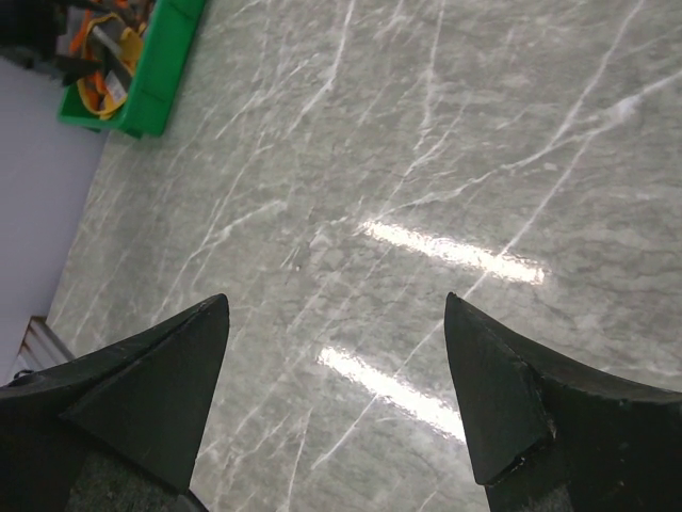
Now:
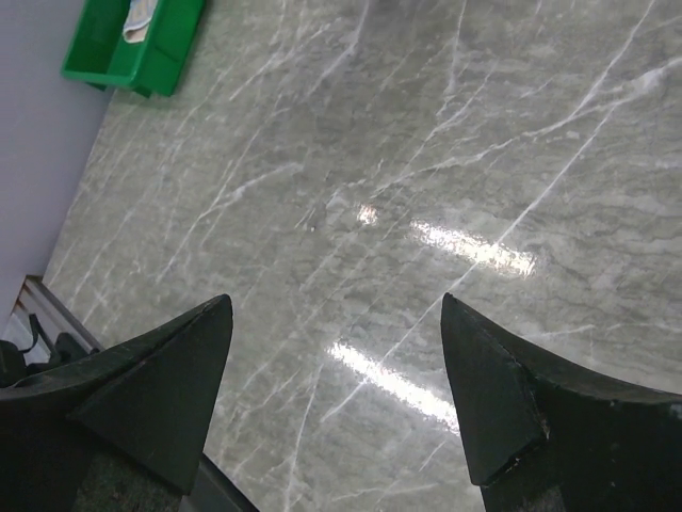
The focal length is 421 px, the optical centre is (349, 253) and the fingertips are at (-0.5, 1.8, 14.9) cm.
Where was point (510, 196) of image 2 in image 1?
[491, 232]
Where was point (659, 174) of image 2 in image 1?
[640, 206]
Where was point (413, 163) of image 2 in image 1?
[393, 199]
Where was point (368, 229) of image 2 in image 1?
[351, 268]
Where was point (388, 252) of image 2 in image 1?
[372, 291]
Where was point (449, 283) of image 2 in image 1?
[433, 323]
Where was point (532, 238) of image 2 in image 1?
[514, 275]
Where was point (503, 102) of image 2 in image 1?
[479, 135]
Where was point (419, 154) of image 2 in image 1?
[398, 189]
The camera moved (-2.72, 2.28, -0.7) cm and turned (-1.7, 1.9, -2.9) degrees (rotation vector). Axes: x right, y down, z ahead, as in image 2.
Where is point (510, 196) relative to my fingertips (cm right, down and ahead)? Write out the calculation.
Same point in image 1: (491, 232)
Lens distortion: small
Without the rotation = (491, 232) rotated by (1.7, -1.9, 2.9) degrees = (477, 227)
Disparity in x = 477 - 510 = -33 px
Pixels from centre = 477 - 349 = 128 px
Depth = (focal length * move right - pixels from centre * move ahead) / disparity = (421 * (-2.72) - 128 * (-0.7)) / (-33) = (-1145.12 - (-89.6)) / (-33) = -1055.52 / (-33) = 32.0 cm
Right of the camera = (x - centre x) * depth / focal length = (510 - 349) * 32.0 / 421 = 12.2 cm
Down from the camera = (y - centre y) * depth / focal length = (196 - 253) * 32.0 / 421 = -4.3 cm
From the fingertips = (right, down, depth) - fingertips = (12.2, -4.3, 32.0) - (-0.5, 1.8, 14.9) = (12.7, -6.1, 17.1) cm
Between the fingers? no
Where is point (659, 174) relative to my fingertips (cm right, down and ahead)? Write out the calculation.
Same point in image 1: (640, 206)
Lens distortion: small
Without the rotation = (640, 206) rotated by (1.7, -1.9, 2.9) degrees = (623, 209)
Disparity in x = 623 - 659 = -36 px
Pixels from centre = 623 - 349 = 274 px
Depth = (focal length * move right - pixels from centre * move ahead) / disparity = (421 * (-2.72) - 274 * (-0.7)) / (-36) = (-1145.12 - (-191.8)) / (-36) = -953.32 / (-36) = 26.5 cm
Right of the camera ~ 19.8 cm
Down from the camera ~ -5.1 cm
From the fingertips = (right, down, depth) - fingertips = (19.8, -5.1, 26.5) - (-0.5, 1.8, 14.9) = (20.3, -6.9, 11.6) cm
Between the fingers? no
